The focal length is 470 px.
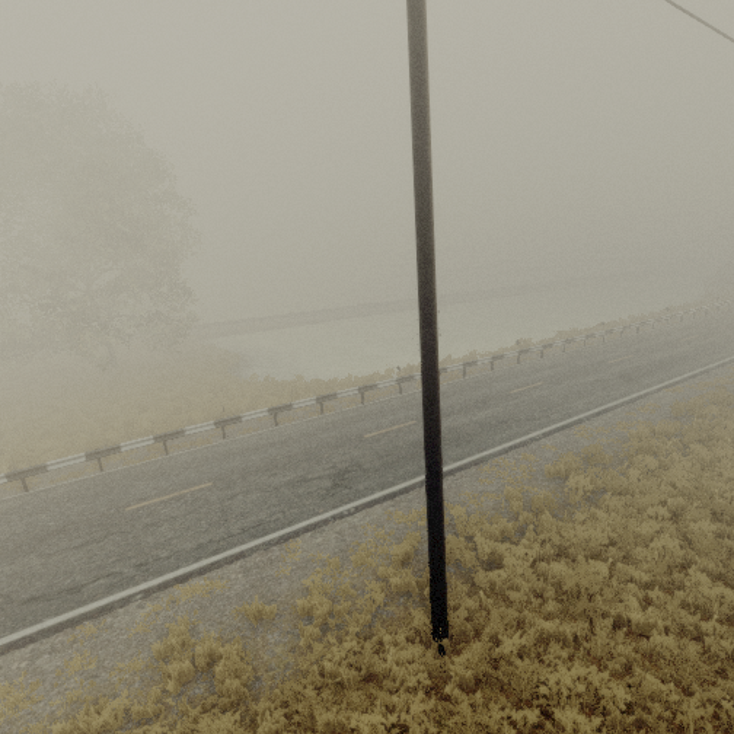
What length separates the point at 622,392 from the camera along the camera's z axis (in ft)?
62.1

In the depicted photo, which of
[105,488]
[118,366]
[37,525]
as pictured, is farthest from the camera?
[118,366]

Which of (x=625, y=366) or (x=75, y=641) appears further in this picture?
(x=625, y=366)

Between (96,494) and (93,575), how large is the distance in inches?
171

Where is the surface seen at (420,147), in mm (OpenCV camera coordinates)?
(674, -2662, 5780)

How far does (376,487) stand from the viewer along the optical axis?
42.4ft

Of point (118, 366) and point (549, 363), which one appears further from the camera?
point (118, 366)

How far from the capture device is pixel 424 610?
8.54 m

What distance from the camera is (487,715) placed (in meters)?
6.11

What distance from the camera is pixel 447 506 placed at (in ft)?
38.6

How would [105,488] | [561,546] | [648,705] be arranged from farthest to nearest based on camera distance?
1. [105,488]
2. [561,546]
3. [648,705]

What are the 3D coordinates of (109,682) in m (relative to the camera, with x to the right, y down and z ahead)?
(-4.16, 5.16, 7.73)

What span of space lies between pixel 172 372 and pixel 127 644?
75.3ft

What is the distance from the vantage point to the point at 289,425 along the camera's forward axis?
61.0ft

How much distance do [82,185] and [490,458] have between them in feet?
85.7

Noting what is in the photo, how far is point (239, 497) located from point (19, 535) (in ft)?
17.1

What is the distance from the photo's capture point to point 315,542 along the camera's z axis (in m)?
10.9

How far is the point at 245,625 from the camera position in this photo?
861 cm

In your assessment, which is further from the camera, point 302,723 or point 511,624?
point 511,624

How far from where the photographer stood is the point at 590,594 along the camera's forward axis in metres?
8.10

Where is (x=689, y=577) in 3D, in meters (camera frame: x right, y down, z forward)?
(6.21, 4.06, 8.33)

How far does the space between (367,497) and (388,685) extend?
5.69 meters
